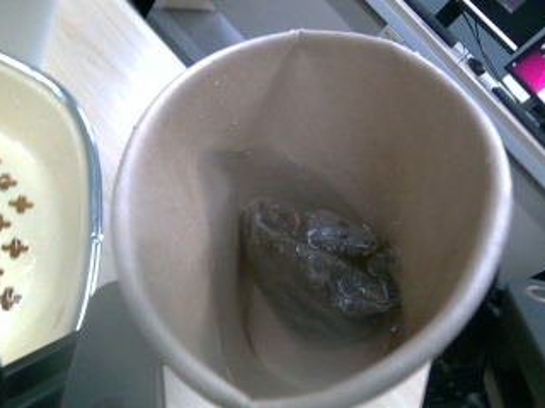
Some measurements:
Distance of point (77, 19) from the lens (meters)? 0.388 meters
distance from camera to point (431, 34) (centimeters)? 127.3 centimeters
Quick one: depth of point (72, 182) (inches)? 5.3 inches
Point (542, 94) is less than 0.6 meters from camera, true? No
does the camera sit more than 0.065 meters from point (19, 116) Yes
